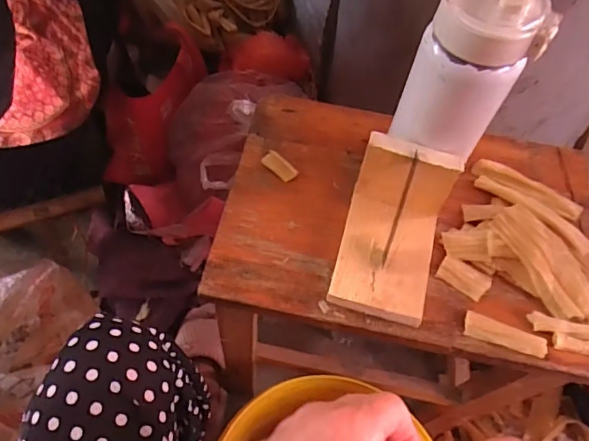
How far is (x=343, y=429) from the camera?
0.238 meters

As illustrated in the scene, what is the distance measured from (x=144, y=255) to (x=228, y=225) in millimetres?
369

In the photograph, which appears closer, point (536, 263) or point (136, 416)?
point (136, 416)

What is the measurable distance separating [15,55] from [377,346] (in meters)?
0.648

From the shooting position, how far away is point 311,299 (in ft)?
1.341

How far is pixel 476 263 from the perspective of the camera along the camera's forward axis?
1.422 ft

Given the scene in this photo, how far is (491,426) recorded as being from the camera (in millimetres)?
696

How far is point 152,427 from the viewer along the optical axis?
32.1 cm

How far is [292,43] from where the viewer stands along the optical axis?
2.738 feet

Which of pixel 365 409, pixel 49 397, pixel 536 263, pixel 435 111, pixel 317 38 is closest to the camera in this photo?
pixel 365 409

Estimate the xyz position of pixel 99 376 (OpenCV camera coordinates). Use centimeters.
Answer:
(-12.9, 10.3, 32.1)

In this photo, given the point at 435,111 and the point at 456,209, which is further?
the point at 456,209

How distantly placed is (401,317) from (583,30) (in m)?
0.356

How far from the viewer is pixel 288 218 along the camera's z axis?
0.448m

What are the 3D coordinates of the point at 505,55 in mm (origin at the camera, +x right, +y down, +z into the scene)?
(137, -108, 327)

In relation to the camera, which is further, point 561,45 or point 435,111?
point 561,45

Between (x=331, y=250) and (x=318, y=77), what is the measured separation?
445 millimetres

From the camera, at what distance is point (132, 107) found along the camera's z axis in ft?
2.311

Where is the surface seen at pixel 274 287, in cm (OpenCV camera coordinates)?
(-1.7, 5.6, 41.3)

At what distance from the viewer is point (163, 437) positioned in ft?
1.074

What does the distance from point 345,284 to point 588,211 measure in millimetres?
253

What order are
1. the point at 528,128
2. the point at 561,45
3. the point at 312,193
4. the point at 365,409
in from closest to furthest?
the point at 365,409 → the point at 312,193 → the point at 561,45 → the point at 528,128

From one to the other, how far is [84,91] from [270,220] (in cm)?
31.3
